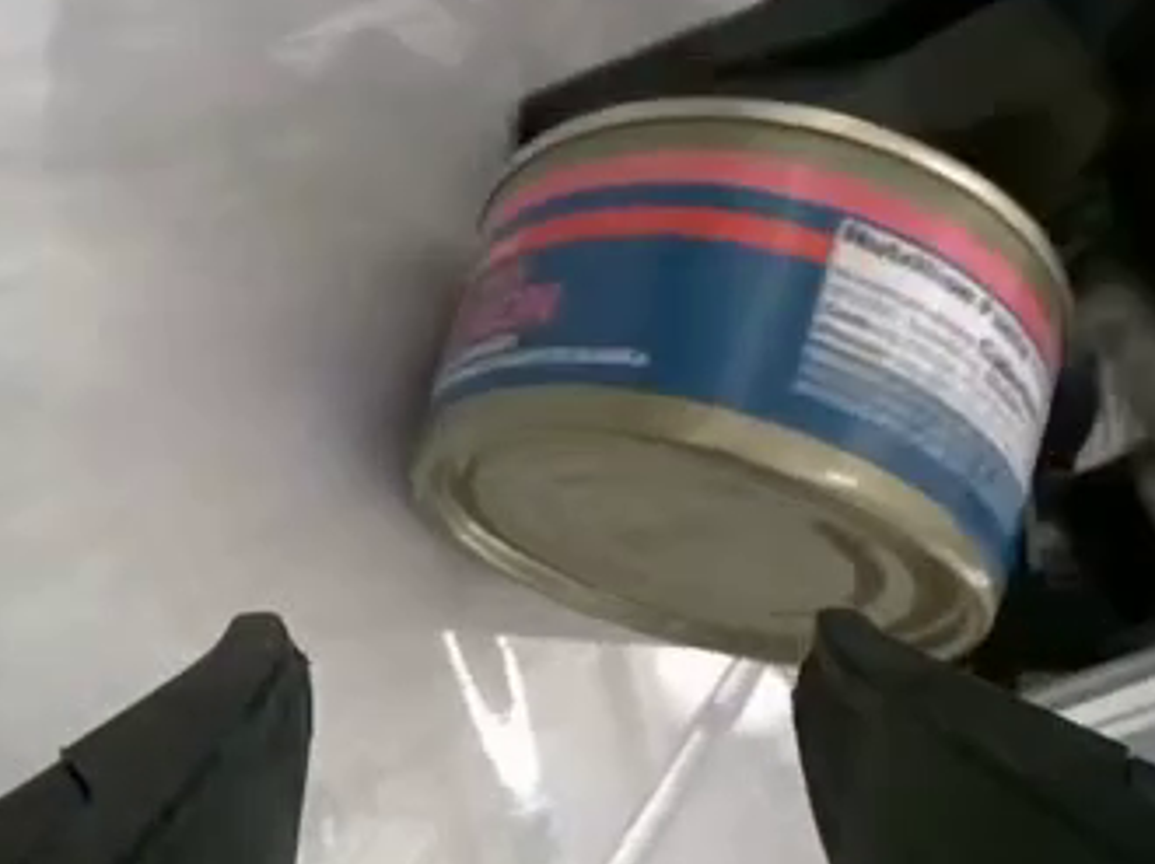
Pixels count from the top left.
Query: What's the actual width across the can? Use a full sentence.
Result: Edge to edge, the can spans 7.6 centimeters.
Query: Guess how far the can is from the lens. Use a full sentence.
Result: From the lens, the can is about 13.0 centimeters away.
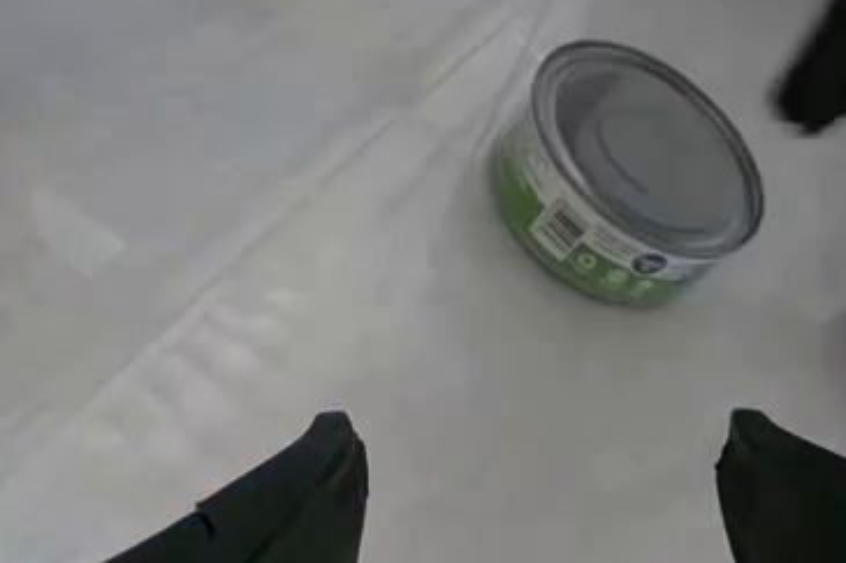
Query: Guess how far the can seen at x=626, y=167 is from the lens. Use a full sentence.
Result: From the lens, the can seen at x=626, y=167 is about 22.5 centimeters away.
